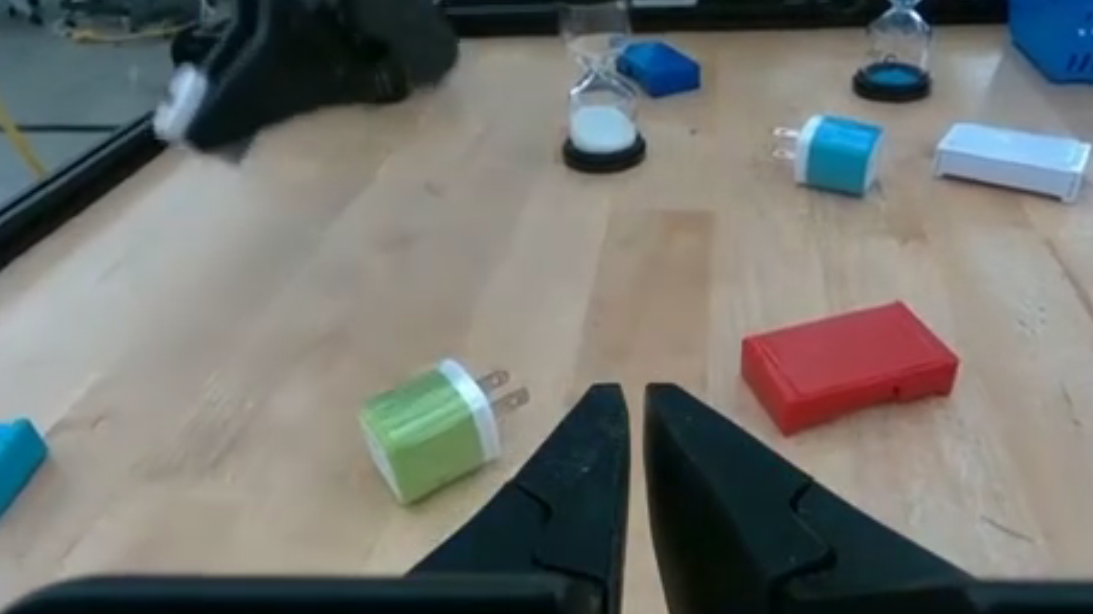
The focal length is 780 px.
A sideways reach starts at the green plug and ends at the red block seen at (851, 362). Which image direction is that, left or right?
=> Right
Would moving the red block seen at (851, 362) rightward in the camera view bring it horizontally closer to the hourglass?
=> No
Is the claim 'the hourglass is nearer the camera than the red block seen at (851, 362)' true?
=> No
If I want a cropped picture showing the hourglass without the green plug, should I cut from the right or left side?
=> Left
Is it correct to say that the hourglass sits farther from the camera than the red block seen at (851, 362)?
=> Yes
